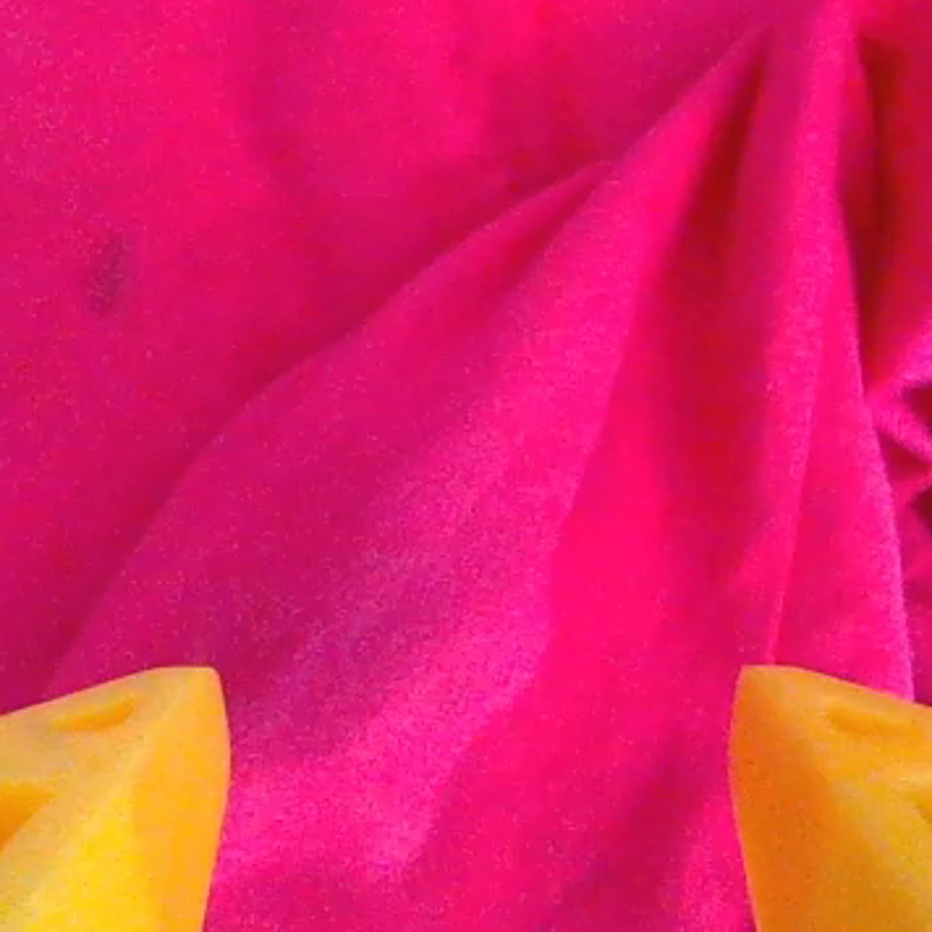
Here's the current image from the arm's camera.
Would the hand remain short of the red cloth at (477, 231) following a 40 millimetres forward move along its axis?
Yes
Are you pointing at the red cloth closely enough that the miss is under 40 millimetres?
Yes
